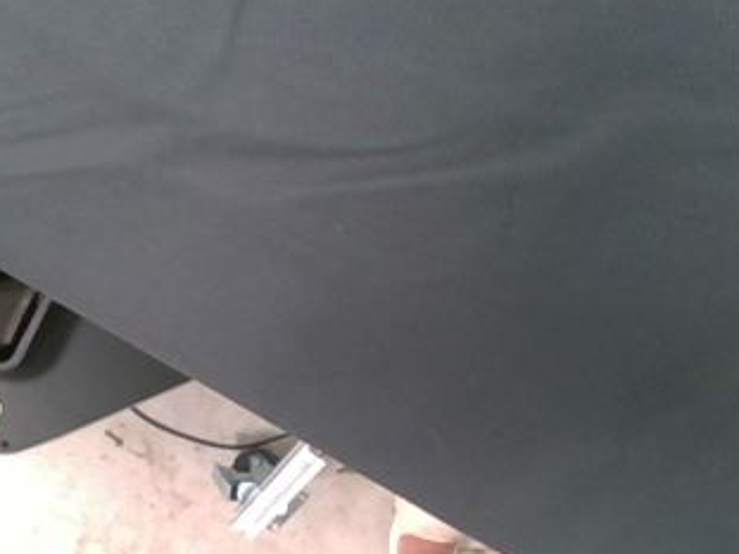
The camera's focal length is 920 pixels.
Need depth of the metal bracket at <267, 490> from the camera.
approximately 1298 millimetres
